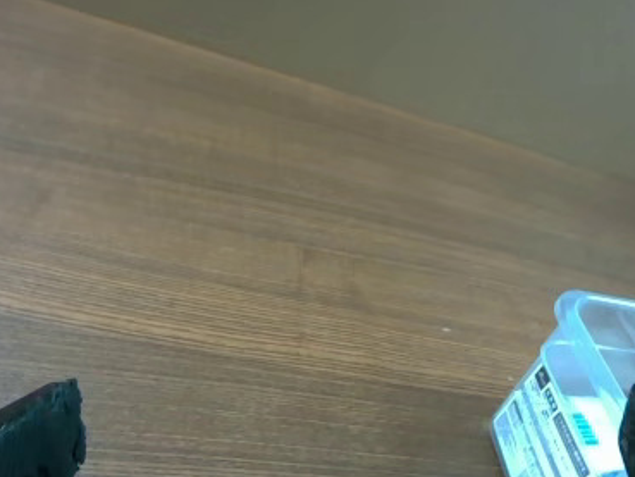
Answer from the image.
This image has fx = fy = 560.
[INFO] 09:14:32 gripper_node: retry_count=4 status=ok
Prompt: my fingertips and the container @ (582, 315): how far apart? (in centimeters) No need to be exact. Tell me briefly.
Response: My estimate: 22 cm.

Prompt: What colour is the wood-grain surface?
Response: Brown

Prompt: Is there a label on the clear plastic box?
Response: Yes, there is a printed label on it.

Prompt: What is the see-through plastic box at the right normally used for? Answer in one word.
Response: Storage

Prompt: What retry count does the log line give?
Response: 4 retries

